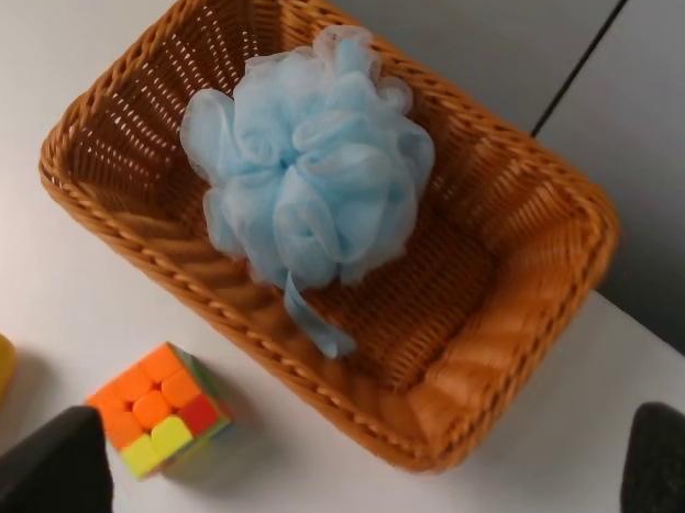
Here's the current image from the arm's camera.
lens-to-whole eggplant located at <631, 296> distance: not found
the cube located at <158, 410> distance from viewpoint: 15.2 inches
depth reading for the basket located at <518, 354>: 14.4 inches
